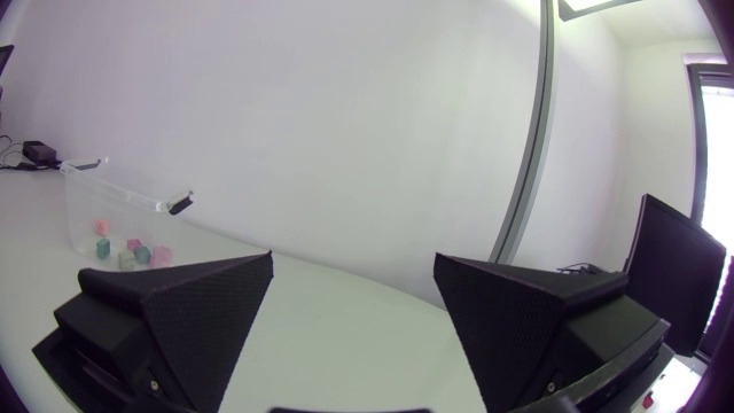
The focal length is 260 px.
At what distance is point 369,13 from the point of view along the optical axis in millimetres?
689

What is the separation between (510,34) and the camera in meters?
0.778

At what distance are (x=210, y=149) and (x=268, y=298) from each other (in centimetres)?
47.1

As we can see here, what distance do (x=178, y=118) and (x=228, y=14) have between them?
0.370m

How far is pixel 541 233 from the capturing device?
39.81 inches

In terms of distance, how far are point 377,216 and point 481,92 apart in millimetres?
566

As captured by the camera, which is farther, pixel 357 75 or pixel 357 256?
pixel 357 256

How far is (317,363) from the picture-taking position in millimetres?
357

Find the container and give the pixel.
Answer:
(109, 212)

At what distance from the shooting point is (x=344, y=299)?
60.2 centimetres

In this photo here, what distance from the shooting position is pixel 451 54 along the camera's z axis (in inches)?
29.73

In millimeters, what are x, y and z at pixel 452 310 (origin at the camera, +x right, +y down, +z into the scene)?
(35, 43, 85)

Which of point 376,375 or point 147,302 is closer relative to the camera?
point 147,302

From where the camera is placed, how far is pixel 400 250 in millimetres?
836

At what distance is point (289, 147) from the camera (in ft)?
2.378

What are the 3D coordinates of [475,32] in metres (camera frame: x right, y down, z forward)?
(0.436, -0.591, 0.754)

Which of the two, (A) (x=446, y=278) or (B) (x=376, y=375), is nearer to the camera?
(A) (x=446, y=278)

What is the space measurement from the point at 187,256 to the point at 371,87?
2.232ft
